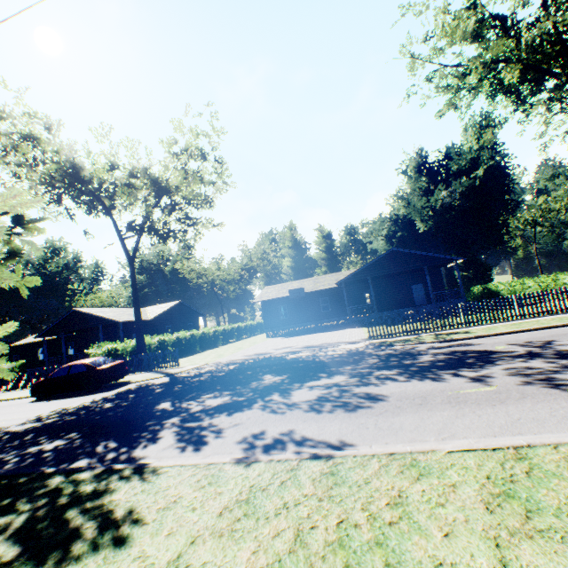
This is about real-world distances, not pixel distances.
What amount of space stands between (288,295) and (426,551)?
30.2 m

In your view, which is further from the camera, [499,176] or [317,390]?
[499,176]

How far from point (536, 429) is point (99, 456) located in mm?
7605

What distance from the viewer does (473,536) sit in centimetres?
232

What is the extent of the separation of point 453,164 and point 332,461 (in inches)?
1710

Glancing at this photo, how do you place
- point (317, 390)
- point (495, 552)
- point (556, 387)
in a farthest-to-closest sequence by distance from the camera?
point (317, 390)
point (556, 387)
point (495, 552)

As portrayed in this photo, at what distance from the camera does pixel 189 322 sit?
4081 cm

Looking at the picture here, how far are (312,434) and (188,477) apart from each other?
213cm

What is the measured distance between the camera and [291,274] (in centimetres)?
6706

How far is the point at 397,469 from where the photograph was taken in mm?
3414

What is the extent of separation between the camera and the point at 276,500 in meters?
3.22

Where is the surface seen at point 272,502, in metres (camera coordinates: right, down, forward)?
(-0.12, 2.45, 3.18)

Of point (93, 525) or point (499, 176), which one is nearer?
point (93, 525)

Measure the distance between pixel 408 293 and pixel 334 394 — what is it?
86.8 ft

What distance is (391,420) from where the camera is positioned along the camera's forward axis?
508 centimetres

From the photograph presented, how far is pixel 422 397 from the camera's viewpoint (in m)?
5.95

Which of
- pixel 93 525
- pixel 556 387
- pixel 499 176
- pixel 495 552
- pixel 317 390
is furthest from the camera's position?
pixel 499 176

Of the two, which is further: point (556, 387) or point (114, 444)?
point (114, 444)

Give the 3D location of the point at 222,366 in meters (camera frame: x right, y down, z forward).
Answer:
(-3.32, 4.46, 15.28)

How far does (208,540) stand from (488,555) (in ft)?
7.94

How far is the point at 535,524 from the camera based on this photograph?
2.33 metres

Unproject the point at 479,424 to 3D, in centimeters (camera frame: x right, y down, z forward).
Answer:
(303, 217, 439)

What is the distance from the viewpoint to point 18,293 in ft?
258
